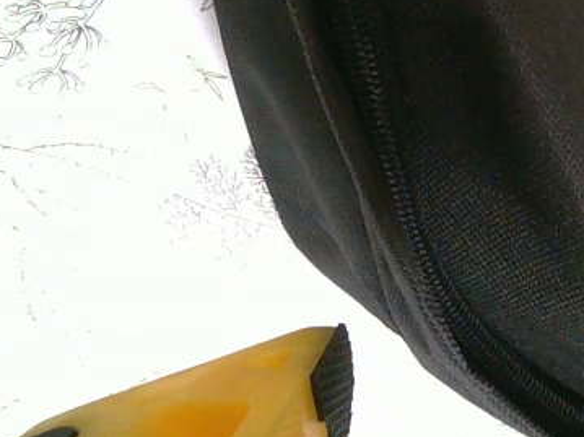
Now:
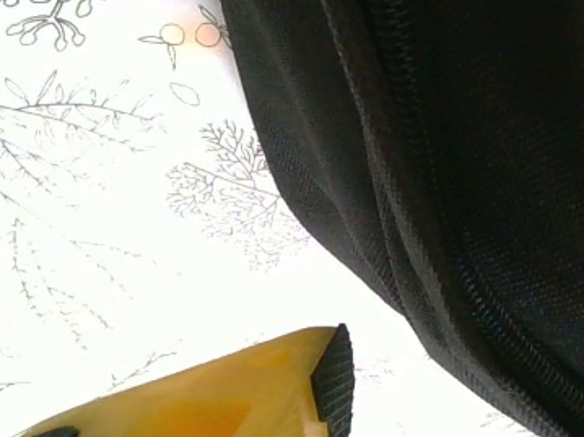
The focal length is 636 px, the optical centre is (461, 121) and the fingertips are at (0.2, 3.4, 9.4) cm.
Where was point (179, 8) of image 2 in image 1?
[169, 58]
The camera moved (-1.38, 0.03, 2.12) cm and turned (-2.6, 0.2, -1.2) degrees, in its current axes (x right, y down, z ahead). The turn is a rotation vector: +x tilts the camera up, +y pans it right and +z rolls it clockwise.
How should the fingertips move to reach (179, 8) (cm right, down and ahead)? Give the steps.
Match in image 1: (169, 58)
Lens distortion: small
Without the rotation = (169, 58) rotated by (2.6, -0.2, 1.2) degrees = (166, 22)
Parallax in y = 22 - 8 = 14 px
Pixels from centre = 22 - 121 = -99 px
Depth = (focal length × move down - pixels from centre × move ahead) / parallax = (636 × 0.03 - (-99) × 2.12) / 14 = (19.08 - (-209.88)) / 14 = 228.96 / 14 = 16.4 cm
Right of the camera = (x - centre x) × depth / focal length = (179 - 461) × 16.4 / 636 = -7.3 cm
Down from the camera = (y - centre y) × depth / focal length = (8 - 121) × 16.4 / 636 = -2.9 cm
Offset = (right, down, depth) - fingertips = (-7.3, -2.9, 16.4) - (0.2, 3.4, 9.4) = (-7.5, -6.3, 7.0) cm
If I closed now, would that point be between the fingertips? no
